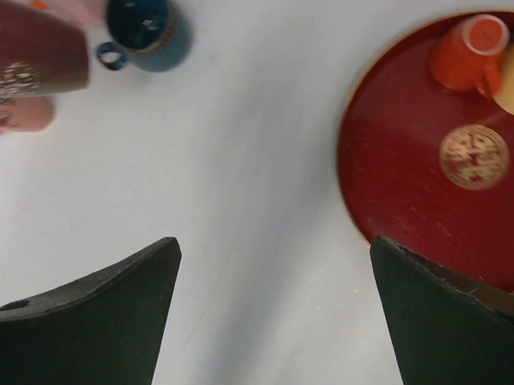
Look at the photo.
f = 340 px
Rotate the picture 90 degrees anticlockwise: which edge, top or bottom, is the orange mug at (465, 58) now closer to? top
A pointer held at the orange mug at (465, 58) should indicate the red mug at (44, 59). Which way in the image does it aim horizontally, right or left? left
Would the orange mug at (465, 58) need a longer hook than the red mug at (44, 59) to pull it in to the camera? yes
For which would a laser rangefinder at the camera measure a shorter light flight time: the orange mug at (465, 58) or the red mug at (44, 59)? the red mug
